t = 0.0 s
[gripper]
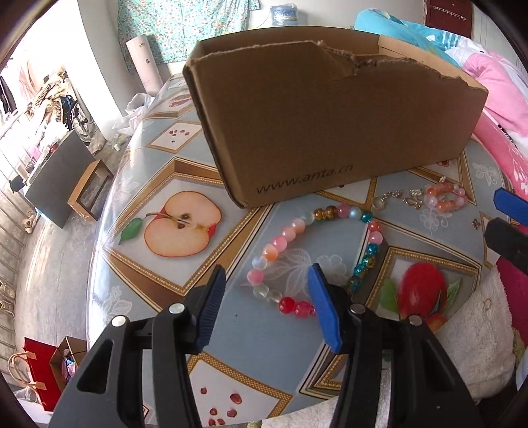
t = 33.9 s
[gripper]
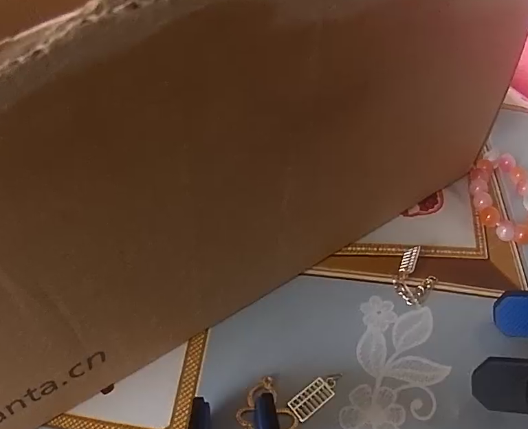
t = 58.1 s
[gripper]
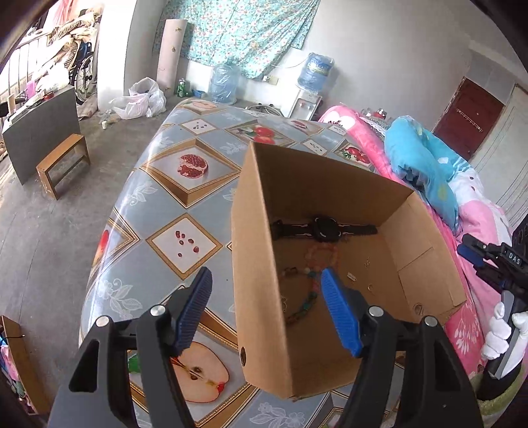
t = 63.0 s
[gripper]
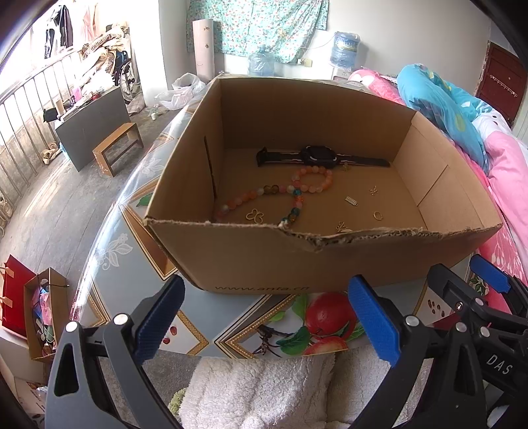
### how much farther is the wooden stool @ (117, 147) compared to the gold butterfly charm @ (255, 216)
0.797 m.

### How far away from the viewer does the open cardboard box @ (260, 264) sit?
0.112 m.

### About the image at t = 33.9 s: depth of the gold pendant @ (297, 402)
0.125 m.

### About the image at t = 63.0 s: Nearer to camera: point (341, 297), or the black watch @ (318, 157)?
Point (341, 297).

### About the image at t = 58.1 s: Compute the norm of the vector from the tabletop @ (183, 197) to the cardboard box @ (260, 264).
0.184 m.

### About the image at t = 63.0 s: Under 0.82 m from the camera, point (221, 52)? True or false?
False.

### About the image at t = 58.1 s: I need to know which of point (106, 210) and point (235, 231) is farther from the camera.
Point (106, 210).

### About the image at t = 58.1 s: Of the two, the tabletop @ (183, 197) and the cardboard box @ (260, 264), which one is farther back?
The tabletop.

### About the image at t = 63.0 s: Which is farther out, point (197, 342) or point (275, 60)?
Point (275, 60).

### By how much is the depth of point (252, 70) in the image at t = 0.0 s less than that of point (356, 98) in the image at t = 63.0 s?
0.143 m.

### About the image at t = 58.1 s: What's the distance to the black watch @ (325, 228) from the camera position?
0.295 m.

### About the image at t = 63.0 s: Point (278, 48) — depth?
1.473 m.

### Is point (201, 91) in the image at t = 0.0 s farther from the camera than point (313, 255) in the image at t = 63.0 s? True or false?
False.

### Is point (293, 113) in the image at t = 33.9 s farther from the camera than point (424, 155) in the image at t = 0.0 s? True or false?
False.

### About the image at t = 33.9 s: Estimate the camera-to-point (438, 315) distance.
0.151 m.

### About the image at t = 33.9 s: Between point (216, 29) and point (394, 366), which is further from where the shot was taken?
Point (394, 366).

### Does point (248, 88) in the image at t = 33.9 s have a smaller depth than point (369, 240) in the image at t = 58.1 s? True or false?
True.

